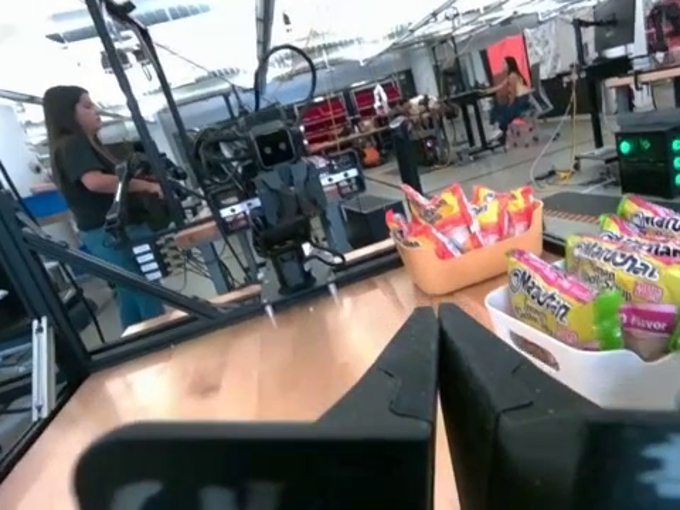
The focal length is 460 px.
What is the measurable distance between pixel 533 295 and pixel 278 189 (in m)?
0.331

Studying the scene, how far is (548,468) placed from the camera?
0.142 feet

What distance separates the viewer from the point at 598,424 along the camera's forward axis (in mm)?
34

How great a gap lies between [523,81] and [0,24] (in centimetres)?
438.5

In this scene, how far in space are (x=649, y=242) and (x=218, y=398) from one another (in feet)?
1.508

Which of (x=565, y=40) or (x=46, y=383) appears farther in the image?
(x=565, y=40)

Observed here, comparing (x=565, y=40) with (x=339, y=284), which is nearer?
(x=339, y=284)

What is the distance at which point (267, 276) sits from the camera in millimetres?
864

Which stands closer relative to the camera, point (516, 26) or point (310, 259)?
point (310, 259)

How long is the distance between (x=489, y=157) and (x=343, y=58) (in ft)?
5.728

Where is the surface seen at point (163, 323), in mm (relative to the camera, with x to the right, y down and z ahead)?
(-289, 114, 795)

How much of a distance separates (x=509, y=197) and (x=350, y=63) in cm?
414.2

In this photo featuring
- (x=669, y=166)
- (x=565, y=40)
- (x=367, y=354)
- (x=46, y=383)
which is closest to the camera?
(x=367, y=354)

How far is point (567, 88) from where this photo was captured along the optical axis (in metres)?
4.331

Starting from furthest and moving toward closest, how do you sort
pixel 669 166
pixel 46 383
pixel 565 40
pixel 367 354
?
pixel 565 40, pixel 669 166, pixel 46 383, pixel 367 354

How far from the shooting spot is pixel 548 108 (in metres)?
4.452

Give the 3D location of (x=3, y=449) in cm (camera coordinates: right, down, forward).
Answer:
(-39.6, 23.1, 58.4)

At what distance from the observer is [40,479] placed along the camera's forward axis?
49.4 centimetres

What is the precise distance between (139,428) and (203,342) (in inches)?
28.34

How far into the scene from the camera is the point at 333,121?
14.441ft

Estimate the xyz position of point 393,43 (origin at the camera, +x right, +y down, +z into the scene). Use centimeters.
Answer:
(51.1, -201.6, 435.3)

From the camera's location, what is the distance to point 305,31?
427.3 centimetres

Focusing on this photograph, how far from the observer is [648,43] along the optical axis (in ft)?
11.084

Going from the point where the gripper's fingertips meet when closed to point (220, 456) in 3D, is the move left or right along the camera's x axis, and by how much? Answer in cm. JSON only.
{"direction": "left", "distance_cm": 3.1}

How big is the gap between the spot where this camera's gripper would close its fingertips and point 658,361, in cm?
24.4

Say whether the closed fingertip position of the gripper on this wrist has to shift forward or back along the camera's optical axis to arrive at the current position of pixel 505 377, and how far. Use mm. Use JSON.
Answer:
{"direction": "back", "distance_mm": 41}

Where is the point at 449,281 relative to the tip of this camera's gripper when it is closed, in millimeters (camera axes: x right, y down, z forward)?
(127, 17, 503)
